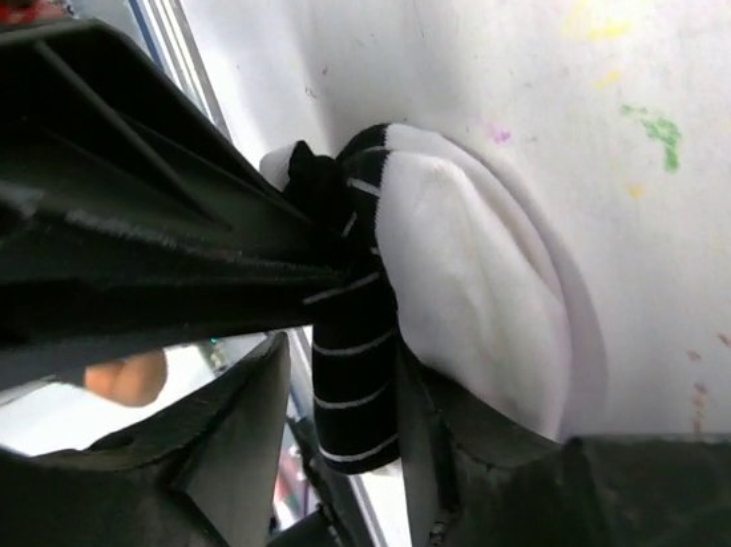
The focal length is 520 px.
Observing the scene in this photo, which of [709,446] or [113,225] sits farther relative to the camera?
[113,225]

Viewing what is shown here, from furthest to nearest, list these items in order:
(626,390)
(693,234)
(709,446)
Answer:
(626,390)
(693,234)
(709,446)

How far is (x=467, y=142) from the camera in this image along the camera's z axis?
0.332ft

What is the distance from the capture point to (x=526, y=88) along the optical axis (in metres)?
0.083

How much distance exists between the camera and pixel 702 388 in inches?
3.03

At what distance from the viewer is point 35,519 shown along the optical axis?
4.0cm

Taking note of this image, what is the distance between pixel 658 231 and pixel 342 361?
0.268ft

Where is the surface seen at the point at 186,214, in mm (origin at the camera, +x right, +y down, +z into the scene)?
(-37, -12, 107)

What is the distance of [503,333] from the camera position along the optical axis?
9.7 centimetres

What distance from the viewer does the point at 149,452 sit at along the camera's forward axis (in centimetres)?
6.8

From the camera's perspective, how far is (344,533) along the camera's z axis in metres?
0.359

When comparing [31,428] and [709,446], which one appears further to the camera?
[31,428]

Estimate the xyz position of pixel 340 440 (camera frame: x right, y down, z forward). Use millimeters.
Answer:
(-7, 45, 139)

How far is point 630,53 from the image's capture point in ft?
0.217

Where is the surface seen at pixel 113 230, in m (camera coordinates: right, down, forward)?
(-0.042, -0.007, 0.086)

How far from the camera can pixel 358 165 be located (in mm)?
118

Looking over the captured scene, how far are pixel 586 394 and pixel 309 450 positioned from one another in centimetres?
29.0

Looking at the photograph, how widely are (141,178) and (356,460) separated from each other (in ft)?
0.291

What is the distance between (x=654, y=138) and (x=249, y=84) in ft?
0.527

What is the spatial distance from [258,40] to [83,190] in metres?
0.099

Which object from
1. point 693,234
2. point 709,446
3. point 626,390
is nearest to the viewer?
point 709,446

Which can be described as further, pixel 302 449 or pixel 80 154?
pixel 302 449

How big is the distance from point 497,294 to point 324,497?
1.076 ft
